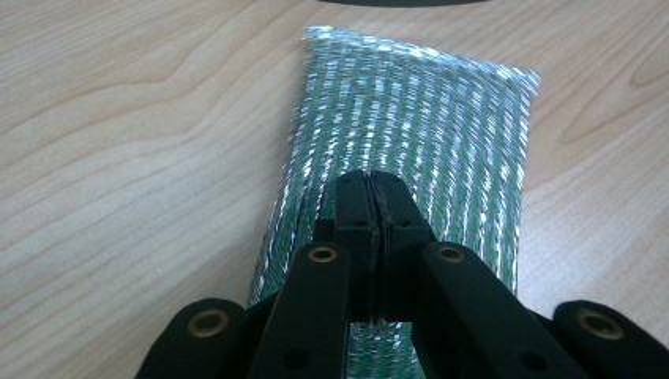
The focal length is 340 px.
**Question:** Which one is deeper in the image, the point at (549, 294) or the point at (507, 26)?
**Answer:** The point at (507, 26)

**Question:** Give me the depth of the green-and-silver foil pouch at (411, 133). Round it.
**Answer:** 13cm

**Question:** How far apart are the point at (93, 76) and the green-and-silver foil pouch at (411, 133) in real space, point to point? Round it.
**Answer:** 13cm

